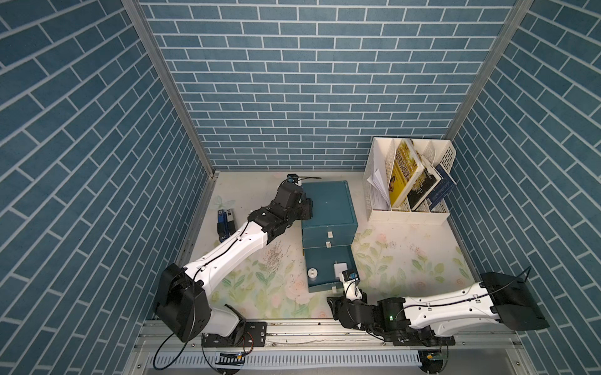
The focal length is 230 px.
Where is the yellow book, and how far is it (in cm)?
(408, 165), 93.4 cm
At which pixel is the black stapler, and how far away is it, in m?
(229, 212), 1.027 m
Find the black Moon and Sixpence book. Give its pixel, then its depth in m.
(424, 184), 0.975 m
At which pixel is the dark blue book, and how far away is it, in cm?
(447, 182), 97.5 cm
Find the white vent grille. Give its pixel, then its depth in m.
(180, 360), 0.712 m
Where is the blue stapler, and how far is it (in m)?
(222, 217), 1.020 m
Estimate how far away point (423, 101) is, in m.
0.980
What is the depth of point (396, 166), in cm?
102.5
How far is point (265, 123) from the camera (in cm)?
105.3
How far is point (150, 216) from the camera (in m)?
0.801
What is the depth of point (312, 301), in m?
0.823
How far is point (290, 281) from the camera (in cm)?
86.6
